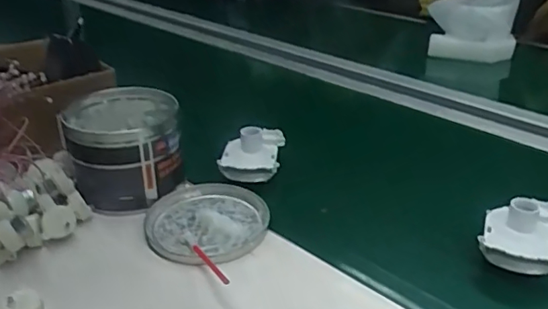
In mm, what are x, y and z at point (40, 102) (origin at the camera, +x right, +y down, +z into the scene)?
(-264, -59, 608)

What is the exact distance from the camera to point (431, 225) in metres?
1.08

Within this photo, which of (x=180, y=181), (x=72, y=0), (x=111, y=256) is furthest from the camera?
(x=72, y=0)

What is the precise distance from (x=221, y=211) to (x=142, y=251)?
100 millimetres

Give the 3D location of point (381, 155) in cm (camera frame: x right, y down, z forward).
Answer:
(21.2, 0.2, 106.3)

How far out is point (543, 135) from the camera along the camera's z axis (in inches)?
31.32

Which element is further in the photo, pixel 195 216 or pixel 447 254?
pixel 447 254

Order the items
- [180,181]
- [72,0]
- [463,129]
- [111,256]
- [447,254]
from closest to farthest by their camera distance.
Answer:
[111,256] < [180,181] < [463,129] < [447,254] < [72,0]

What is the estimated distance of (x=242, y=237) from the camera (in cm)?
55.1

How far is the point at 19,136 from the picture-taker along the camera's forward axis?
589 millimetres

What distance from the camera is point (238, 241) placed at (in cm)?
54.7

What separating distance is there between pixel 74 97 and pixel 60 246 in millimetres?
180

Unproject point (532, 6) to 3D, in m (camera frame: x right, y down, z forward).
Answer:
(0.644, -0.369, 1.341)

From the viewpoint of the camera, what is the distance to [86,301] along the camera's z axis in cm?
48.2

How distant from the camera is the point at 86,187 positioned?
0.57 metres

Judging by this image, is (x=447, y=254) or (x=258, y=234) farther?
(x=447, y=254)

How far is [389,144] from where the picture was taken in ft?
3.32

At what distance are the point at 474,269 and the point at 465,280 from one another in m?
0.03

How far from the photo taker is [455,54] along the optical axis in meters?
1.11

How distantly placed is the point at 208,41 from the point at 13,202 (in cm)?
68.9

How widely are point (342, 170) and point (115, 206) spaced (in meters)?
0.68

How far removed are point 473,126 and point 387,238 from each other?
413 millimetres

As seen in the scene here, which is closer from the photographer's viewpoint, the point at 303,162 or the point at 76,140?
the point at 76,140
